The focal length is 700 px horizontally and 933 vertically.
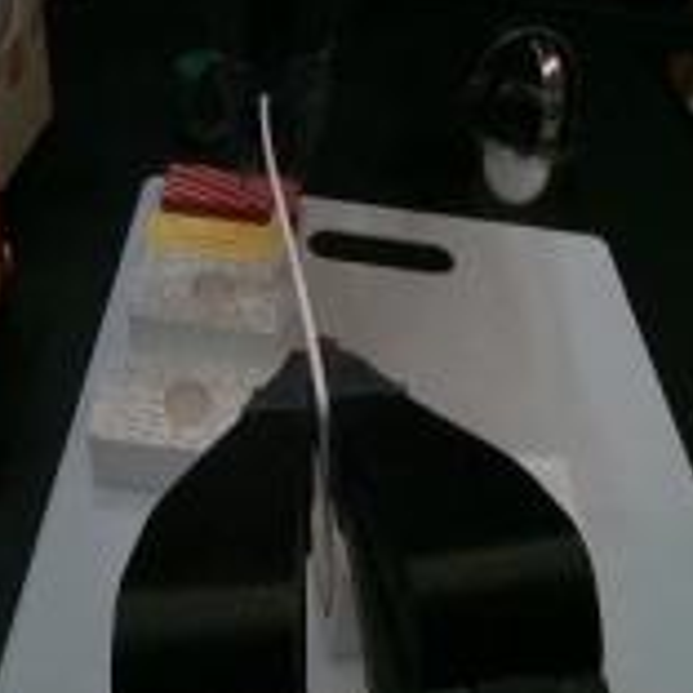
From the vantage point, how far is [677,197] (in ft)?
1.559

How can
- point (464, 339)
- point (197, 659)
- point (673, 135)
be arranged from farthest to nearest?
point (673, 135), point (464, 339), point (197, 659)

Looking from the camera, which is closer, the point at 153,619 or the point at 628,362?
the point at 153,619

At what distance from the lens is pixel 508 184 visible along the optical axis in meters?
0.439

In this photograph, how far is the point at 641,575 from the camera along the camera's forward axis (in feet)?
0.990

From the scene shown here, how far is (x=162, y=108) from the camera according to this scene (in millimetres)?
458

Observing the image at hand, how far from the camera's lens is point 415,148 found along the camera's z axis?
46.8 cm

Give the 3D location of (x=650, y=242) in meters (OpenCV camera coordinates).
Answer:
(0.190, -0.049, 0.442)

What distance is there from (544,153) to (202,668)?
1.288 feet

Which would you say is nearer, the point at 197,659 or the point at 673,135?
the point at 197,659

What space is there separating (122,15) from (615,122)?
0.385 metres

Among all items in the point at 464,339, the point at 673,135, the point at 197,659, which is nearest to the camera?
the point at 197,659

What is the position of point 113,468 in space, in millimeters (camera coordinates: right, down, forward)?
(-96, 38, 286)

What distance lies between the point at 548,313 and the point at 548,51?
0.117 m

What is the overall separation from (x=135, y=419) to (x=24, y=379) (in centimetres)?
6.9

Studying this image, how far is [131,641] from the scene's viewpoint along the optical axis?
71 mm

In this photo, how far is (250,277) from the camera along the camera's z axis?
1.141 feet

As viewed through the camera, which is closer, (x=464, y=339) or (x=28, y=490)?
(x=28, y=490)

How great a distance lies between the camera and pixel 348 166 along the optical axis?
0.445 metres

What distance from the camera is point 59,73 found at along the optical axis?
18.34 inches

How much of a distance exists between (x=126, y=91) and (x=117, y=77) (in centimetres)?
1.6

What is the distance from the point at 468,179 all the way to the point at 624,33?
263 mm

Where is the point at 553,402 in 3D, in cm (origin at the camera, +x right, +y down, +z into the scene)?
(10.1, 2.0, 35.1)
